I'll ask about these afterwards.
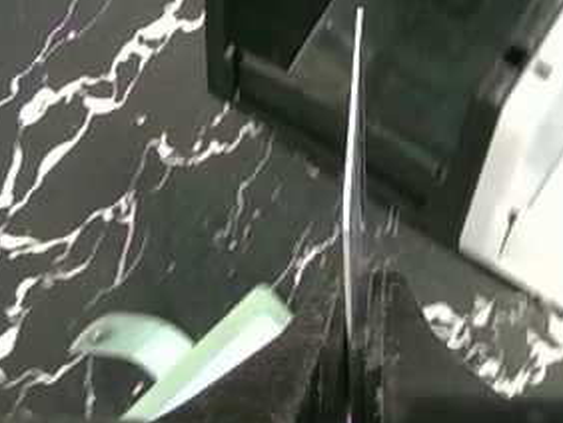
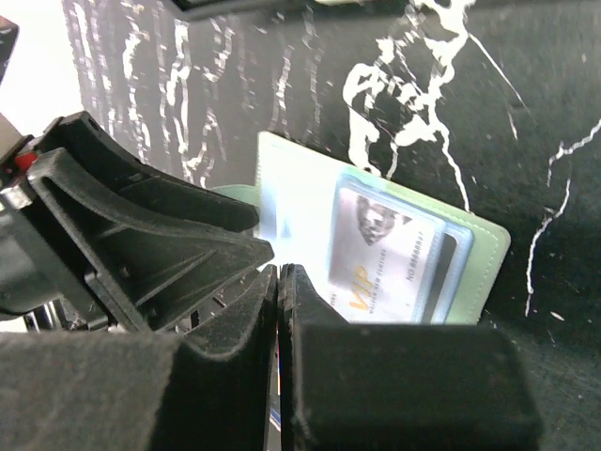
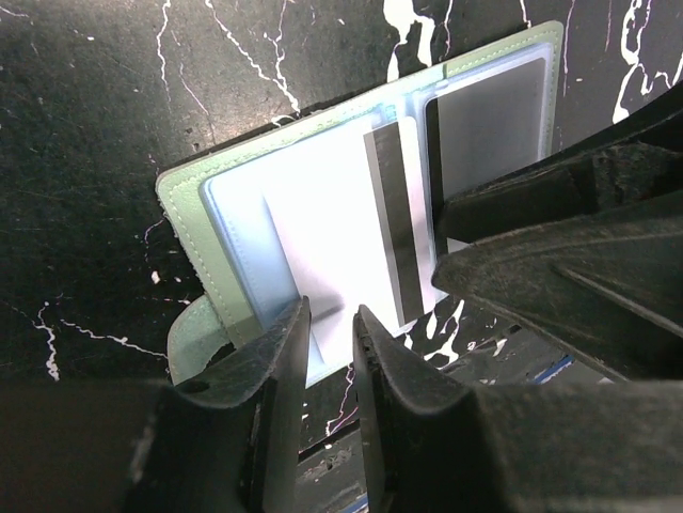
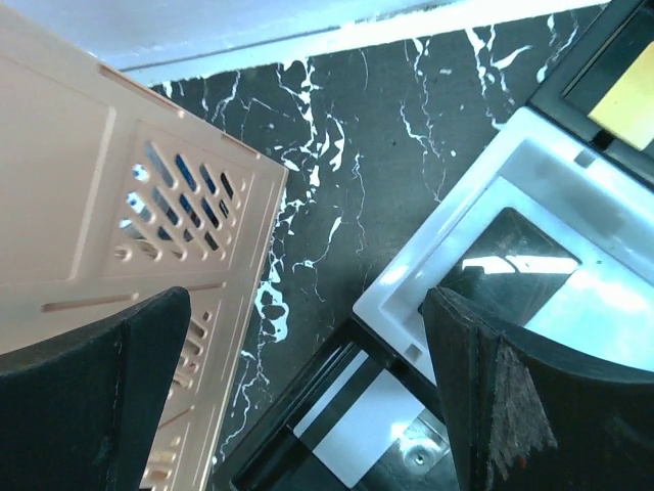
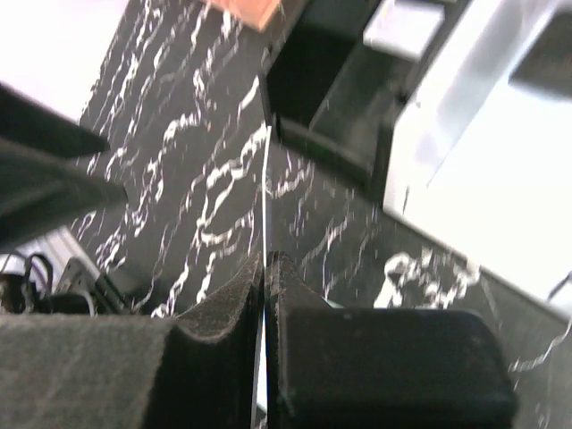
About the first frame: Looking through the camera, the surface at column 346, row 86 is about thirteen inches away.
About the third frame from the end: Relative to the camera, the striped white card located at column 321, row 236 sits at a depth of six inches.
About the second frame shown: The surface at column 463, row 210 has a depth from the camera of six inches.
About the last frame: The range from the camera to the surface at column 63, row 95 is twenty-two inches.
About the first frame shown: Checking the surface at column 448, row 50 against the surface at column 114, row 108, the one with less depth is the surface at column 448, row 50.
